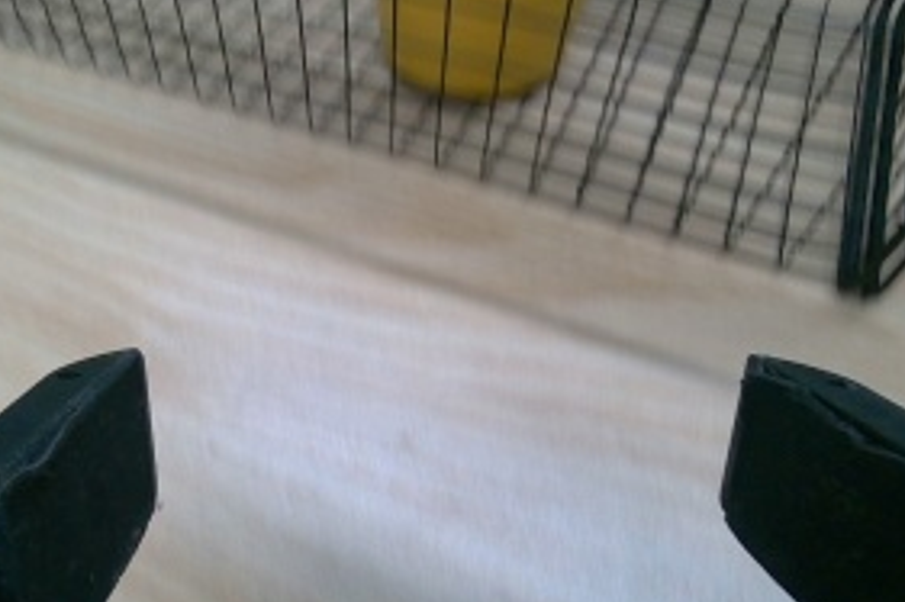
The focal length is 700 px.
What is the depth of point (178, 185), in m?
0.195
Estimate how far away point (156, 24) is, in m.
0.244
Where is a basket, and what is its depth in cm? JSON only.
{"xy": [771, 117], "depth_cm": 20.7}
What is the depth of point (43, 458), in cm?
6.5
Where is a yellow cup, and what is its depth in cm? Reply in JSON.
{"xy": [458, 33], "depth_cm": 19.7}
